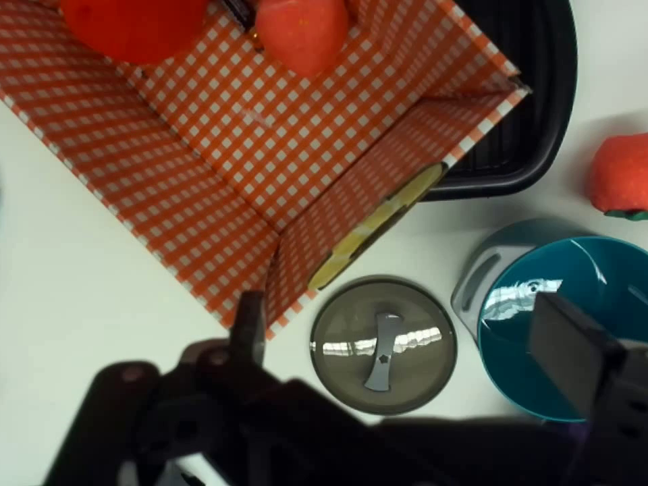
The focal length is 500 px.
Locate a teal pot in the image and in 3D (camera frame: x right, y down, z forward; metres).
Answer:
[622,291], at (0.194, 0.032, 0.333)

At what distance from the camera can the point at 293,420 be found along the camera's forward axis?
0.088m

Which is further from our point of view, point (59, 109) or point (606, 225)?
point (606, 225)

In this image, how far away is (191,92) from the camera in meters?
0.323

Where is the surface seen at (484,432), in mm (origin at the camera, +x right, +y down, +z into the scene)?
(30, 36, 95)

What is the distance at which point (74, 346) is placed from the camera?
408mm

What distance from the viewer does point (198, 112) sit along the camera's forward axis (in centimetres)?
32.5

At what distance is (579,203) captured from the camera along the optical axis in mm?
354

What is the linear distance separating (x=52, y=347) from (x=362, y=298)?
265 mm

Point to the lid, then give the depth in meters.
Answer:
(408,368), 0.390 meters

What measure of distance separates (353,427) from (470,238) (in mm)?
298

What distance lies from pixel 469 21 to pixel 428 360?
255 millimetres

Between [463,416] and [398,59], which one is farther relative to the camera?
[463,416]

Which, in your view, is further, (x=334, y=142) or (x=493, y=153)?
(x=493, y=153)

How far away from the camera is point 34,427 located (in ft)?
1.409

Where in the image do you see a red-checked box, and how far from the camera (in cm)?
(163, 197), 27.5 cm

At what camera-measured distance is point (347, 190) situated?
0.948 feet

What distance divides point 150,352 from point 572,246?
0.332 metres

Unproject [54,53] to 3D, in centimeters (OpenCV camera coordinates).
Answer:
(-16.0, -11.2, 28.7)

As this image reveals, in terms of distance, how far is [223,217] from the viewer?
30.2 cm
